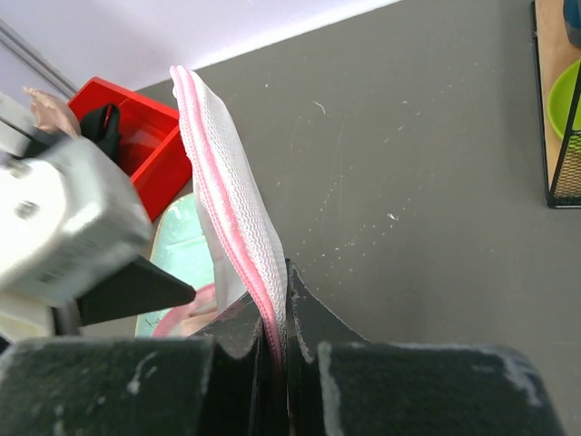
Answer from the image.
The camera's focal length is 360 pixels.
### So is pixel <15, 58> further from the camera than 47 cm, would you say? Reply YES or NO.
YES.

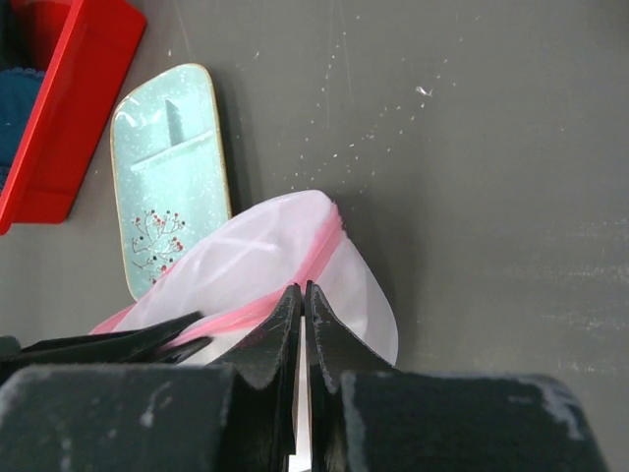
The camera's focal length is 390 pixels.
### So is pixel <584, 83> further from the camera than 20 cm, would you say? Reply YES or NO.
YES.

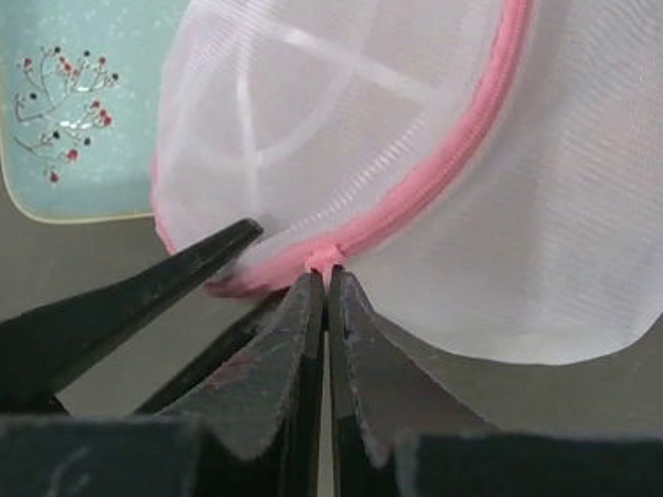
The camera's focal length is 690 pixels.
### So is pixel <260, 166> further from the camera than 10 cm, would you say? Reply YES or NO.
YES.

